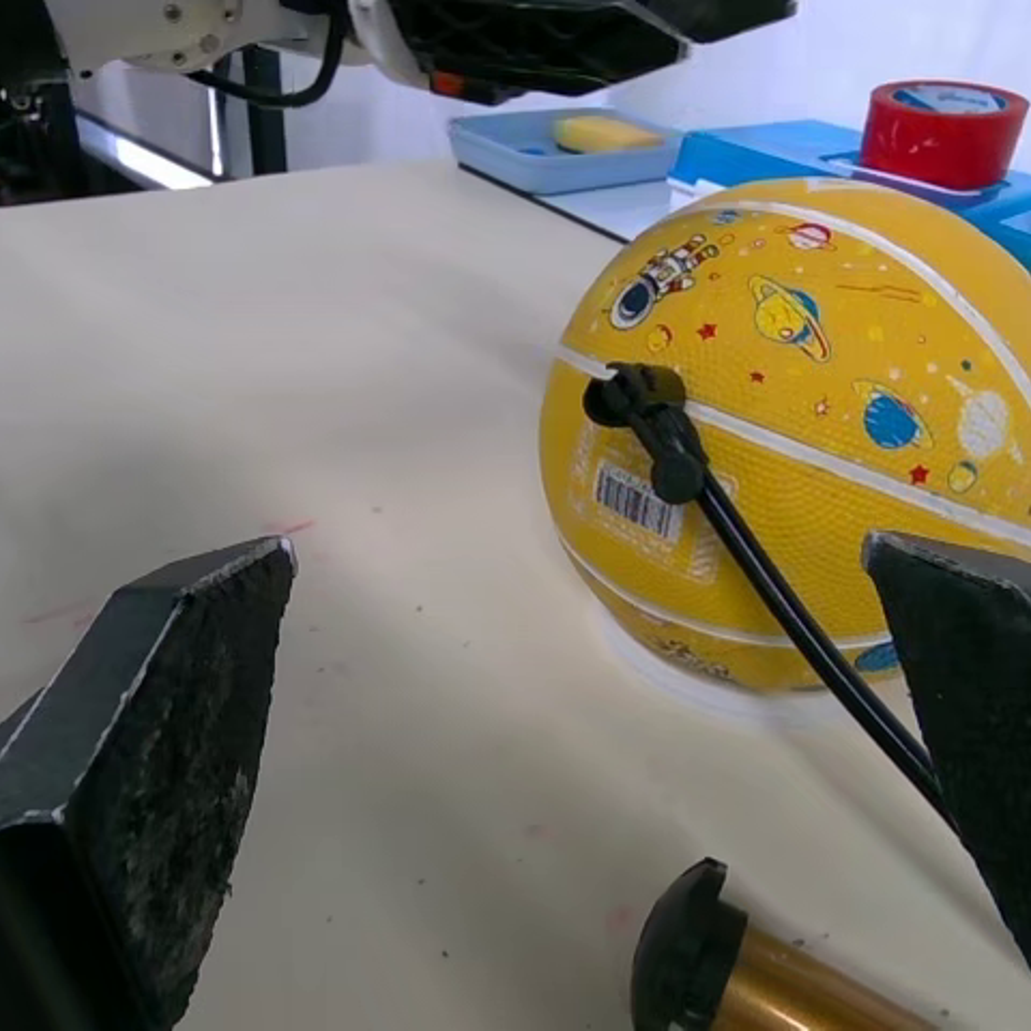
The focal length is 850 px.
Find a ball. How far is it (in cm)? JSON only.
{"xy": [868, 355], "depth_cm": 21.8}
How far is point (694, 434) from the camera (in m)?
0.215
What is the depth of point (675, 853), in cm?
25.0
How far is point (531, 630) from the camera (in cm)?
31.9
